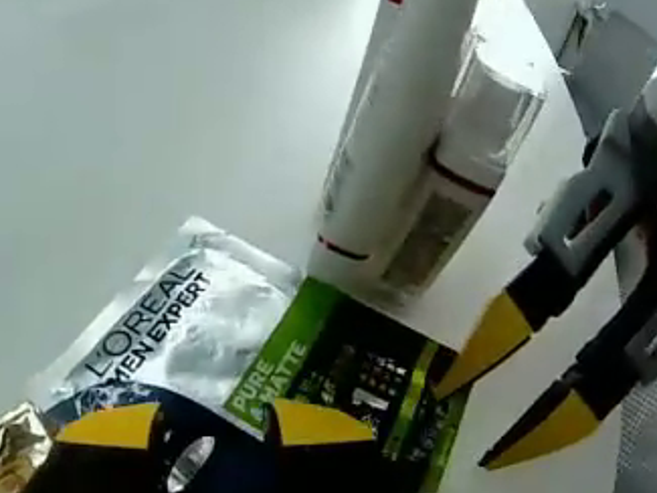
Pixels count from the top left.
Q: How far does pixel (x=243, y=1) lie from the point of view of this shot?
A: Roughly 42.5 cm
Q: Check which of pixel (x=43, y=172) and pixel (x=478, y=237) is farther from the camera.
A: Pixel (x=478, y=237)
Q: Looking at this photo, what's the depth of pixel (x=132, y=342)?
A: Roughly 15.4 cm
Q: depth of pixel (x=61, y=287)
A: Roughly 15.9 cm
Q: Straight-line distance, pixel (x=265, y=245) to pixel (x=478, y=237)?
A: Roughly 13.6 cm
Q: I'd like to know the distance between pixel (x=61, y=287) and pixel (x=132, y=342).
A: Roughly 4.4 cm
